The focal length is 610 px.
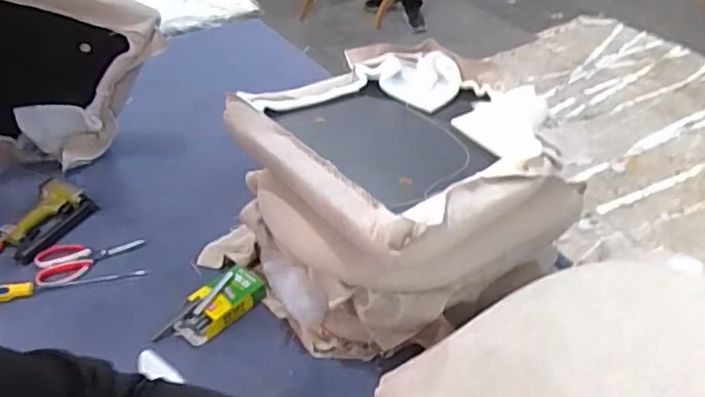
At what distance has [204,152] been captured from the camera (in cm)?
153.0

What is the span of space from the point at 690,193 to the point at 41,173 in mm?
2402

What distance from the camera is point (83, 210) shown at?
127.9cm

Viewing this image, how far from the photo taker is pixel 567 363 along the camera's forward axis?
2.282ft

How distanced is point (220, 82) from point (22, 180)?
522 millimetres

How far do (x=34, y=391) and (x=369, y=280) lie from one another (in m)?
0.57

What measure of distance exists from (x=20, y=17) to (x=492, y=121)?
936 millimetres

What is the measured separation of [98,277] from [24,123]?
489mm

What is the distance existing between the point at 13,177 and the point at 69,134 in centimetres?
15.0

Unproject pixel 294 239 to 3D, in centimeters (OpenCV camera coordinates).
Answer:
(-8.9, 6.4, 96.3)

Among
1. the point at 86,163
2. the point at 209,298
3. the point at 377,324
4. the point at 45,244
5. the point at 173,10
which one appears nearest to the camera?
the point at 377,324

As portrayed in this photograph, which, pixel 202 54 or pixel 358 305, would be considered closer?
pixel 358 305

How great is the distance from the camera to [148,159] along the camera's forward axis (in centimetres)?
146.0

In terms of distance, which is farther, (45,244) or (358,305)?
(45,244)

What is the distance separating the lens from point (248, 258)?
1155 mm

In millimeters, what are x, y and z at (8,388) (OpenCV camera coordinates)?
(-195, 108, 357)

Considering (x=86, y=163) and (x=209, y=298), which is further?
(x=86, y=163)

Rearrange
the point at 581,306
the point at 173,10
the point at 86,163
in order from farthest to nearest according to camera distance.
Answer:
the point at 173,10 > the point at 86,163 > the point at 581,306

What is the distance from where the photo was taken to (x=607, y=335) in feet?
2.36

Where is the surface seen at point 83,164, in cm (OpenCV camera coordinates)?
(-62.1, -7.7, 144.7)

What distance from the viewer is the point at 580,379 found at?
679mm

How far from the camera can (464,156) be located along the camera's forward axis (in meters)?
0.96

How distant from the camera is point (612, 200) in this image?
252.9 centimetres
